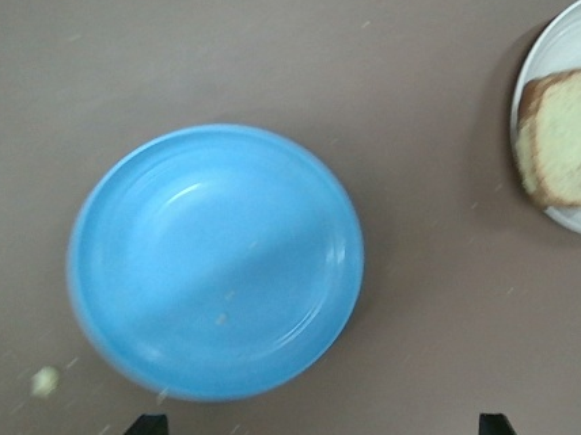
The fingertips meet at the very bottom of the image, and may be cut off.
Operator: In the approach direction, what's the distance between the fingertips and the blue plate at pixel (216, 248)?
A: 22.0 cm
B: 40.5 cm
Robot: A
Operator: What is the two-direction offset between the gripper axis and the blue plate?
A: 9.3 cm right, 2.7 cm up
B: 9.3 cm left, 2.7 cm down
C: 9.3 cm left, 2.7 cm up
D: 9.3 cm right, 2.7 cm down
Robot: C
